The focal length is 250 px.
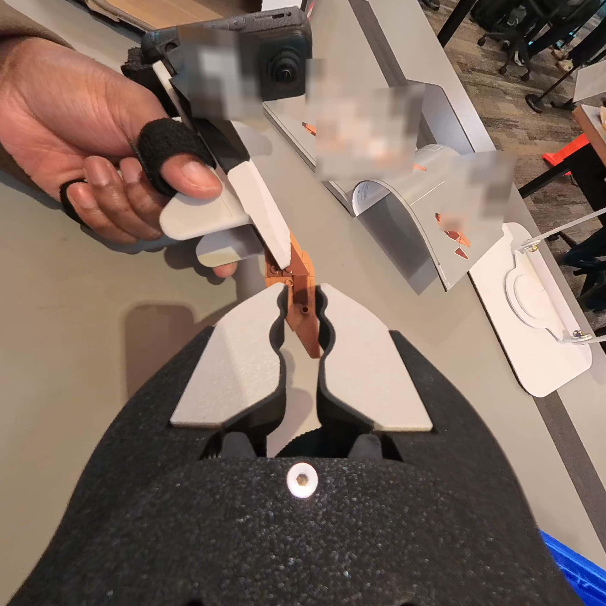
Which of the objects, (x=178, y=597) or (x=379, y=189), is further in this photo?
(x=379, y=189)

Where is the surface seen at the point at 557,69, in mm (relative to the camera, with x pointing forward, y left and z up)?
(3288, -3292, 3014)

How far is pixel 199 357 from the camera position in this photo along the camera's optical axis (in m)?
0.082

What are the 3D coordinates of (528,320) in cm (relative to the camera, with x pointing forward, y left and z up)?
(32.9, -29.1, -2.3)

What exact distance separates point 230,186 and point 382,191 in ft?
0.765

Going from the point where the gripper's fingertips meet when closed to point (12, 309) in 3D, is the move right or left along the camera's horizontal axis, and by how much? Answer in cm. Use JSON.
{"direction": "left", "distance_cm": 19.5}

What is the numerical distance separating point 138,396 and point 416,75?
60.1 centimetres

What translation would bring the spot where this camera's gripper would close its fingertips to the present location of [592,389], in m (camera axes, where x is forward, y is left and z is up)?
(0.197, -0.390, -0.125)

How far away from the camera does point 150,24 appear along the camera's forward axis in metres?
0.262

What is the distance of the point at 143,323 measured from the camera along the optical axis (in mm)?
193

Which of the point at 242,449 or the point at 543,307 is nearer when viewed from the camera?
the point at 242,449

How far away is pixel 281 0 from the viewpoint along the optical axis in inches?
8.22

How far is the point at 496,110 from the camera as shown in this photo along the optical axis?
7.845 feet

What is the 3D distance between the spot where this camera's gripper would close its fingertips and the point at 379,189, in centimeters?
22.6

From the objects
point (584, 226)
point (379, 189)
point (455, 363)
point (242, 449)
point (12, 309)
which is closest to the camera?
point (242, 449)

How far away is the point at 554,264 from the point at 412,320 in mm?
314

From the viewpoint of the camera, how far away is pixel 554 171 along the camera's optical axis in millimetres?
1409

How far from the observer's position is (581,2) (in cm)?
228.9

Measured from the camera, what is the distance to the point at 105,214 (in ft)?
0.514

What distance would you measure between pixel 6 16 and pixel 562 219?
321.8 centimetres

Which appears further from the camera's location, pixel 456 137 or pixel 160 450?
pixel 456 137

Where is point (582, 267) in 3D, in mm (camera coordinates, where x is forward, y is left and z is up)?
(1732, -1907, 242)

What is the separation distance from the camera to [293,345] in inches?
8.95

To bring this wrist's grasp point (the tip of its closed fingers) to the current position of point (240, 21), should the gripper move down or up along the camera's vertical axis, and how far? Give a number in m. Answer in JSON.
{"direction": "up", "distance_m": 0.170}

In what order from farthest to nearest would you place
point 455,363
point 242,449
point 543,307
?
point 543,307, point 455,363, point 242,449

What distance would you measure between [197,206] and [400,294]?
0.225m

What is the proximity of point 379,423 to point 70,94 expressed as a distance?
199 mm
